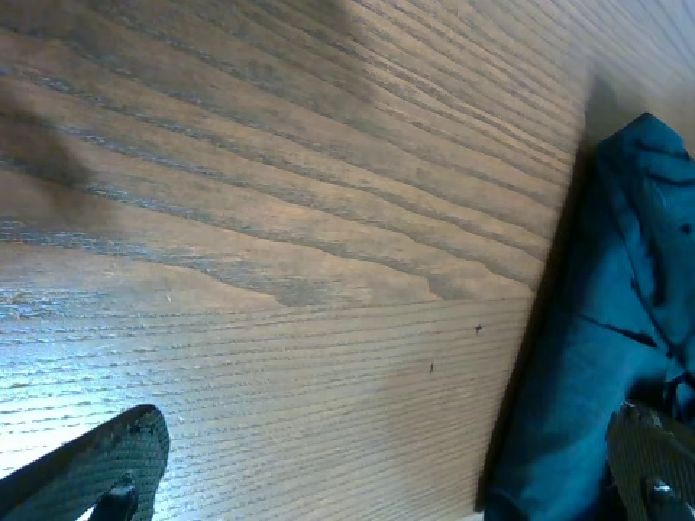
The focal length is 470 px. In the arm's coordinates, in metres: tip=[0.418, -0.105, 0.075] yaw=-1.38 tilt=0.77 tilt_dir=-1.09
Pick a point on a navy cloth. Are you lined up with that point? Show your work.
Navy cloth: at (647, 327)
Going straight down, the gripper lands at: (211, 313)
Error right in the image ≈ 0.248 m
Error up in the image ≈ -0.056 m
Image right, in the arm's axes = (cos(yaw), sin(yaw)) = (cos(-1.38), sin(-1.38)) = (0.190, -0.982)
Image up, in the arm's axes = (-sin(yaw), cos(yaw)) = (0.982, 0.190)
Move = error right * image right + error up * image up = 0.248 * (0.190, -0.982) + (-0.056) * (0.982, 0.190) = (-0.008, -0.254) m
Target = tip + move = (0.418, -0.105) + (-0.008, -0.254) = (0.410, -0.359) m
Length of the move = sqrt((-0.008)^2 + (-0.254)^2) = 0.254 m
Lined up (within 0.02 m)? 0.254 >= 0.02, so no
